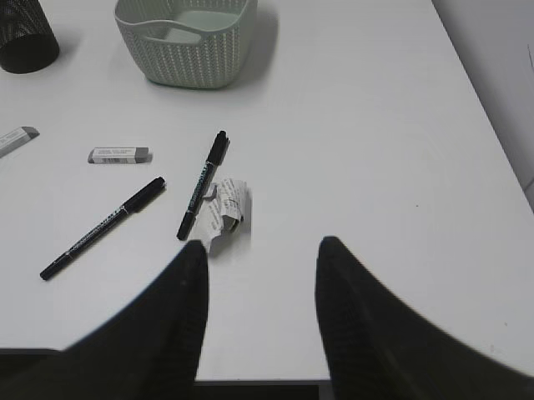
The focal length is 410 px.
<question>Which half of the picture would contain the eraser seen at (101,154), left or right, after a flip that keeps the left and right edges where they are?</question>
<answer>left</answer>
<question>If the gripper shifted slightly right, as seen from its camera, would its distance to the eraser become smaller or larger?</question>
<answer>larger</answer>
